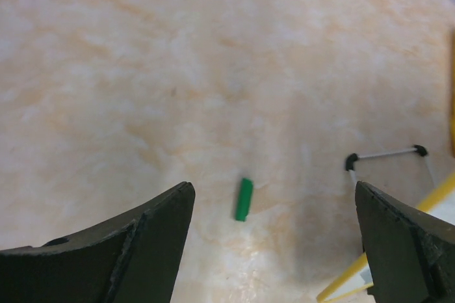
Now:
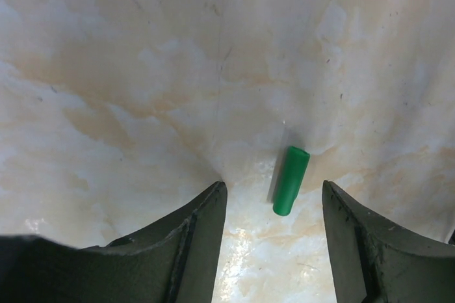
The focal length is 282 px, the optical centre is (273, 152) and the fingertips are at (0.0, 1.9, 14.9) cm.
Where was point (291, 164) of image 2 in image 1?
[244, 188]
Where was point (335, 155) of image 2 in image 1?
[268, 190]
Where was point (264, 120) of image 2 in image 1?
[229, 164]
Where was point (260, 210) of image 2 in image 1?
[227, 222]
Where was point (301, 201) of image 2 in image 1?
[252, 219]
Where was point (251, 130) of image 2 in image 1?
[222, 168]
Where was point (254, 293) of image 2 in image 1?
out of view
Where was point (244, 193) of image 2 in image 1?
[217, 208]
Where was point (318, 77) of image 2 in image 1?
[253, 145]
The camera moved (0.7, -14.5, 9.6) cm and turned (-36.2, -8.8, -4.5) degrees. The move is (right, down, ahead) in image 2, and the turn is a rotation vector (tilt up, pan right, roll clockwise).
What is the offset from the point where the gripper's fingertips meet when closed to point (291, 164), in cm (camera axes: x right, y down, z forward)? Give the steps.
Same point in image 1: (244, 188)
Lens distortion: small
Corrected for the turn = (244, 188) rotated by (36.2, 8.8, 4.5) degrees = (293, -5)
Disparity in y = -5 − 164 = -169 px
Pixels from centre = -5 − 152 = -157 px
Depth = (focal length × move down − pixels from centre × move ahead) / disparity = (282 × (-14.5) − (-157) × 9.6) / (-169) = (-4089 − (-1507.2)) / (-169) = -2581.8 / (-169) = 15.3 cm
Right of the camera = (x − centre x) × depth / focal length = (291 − 273) × 15.3 / 282 = 1.0 cm
Down from the camera = (y − centre y) × depth / focal length = (164 − 152) × 15.3 / 282 = 0.7 cm
From the fingertips = (right, down, depth) − fingertips = (1.0, 0.7, 15.3) − (0.0, 1.9, 14.9) = (1.0, -1.2, 0.4) cm
Between the fingers? maybe
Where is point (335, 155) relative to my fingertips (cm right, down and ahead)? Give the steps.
Same point in image 1: (268, 190)
Lens distortion: small
Corrected for the turn = (268, 190) rotated by (36.2, 8.8, 4.5) degrees = (320, -1)
Disparity in y = -1 − 155 = -156 px
Pixels from centre = -1 − 152 = -153 px
Depth = (focal length × move down − pixels from centre × move ahead) / disparity = (282 × (-14.5) − (-153) × 9.6) / (-156) = (-4089 − (-1468.8)) / (-156) = -2620.2 / (-156) = 16.8 cm
Right of the camera = (x − centre x) × depth / focal length = (335 − 273) × 16.8 / 282 = 3.7 cm
Down from the camera = (y − centre y) × depth / focal length = (155 − 152) × 16.8 / 282 = 0.2 cm
From the fingertips = (right, down, depth) − fingertips = (3.7, 0.2, 16.8) − (0.0, 1.9, 14.9) = (3.7, -1.7, 1.9) cm
Between the fingers? no
